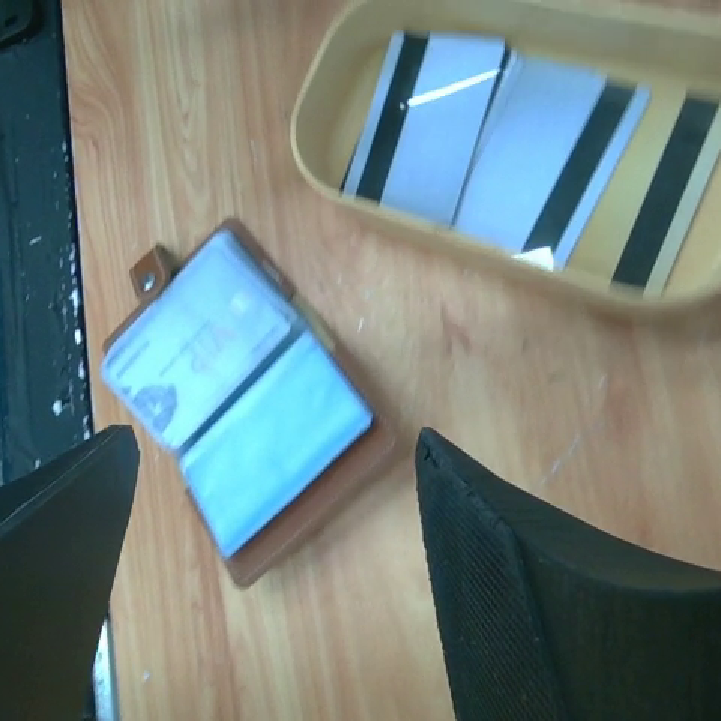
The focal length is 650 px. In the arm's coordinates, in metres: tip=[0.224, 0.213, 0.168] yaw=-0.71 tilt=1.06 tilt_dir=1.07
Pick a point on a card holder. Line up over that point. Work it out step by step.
Card holder: at (368, 454)
Spot straight below the gripper: (388, 448)
Gap right in the image ≈ -0.009 m
Gap up in the image ≈ -0.002 m
Image right, in the arm's axes = (cos(yaw), sin(yaw)) = (cos(-0.71), sin(-0.71)) = (0.758, -0.652)
Image up, in the arm's axes = (-sin(yaw), cos(yaw)) = (0.652, 0.758)
Move = gap right · image right + gap up · image up = -0.009 · (0.758, -0.652) + (-0.002) · (0.652, 0.758) = (-0.008, 0.004) m
New position = tip + move = (0.224, 0.213) + (-0.008, 0.004) = (0.216, 0.217) m
Length of the move = √((-0.008)² + 0.004²) = 0.009 m
Lined up before the move (within 0.02 m)? 0.009 < 0.02, so yes
